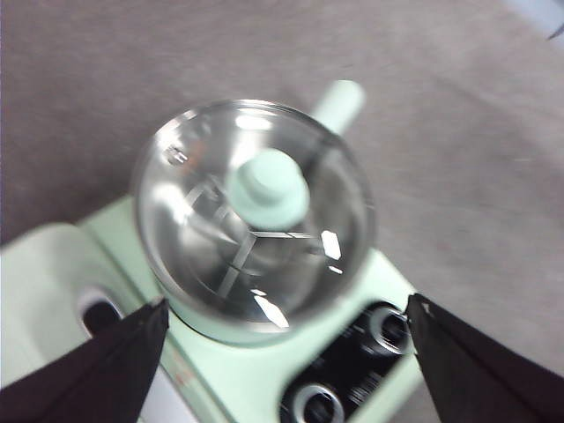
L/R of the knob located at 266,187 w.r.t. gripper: Left
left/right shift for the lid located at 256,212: 19 millimetres to the left
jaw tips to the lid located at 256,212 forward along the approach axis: 111 millimetres
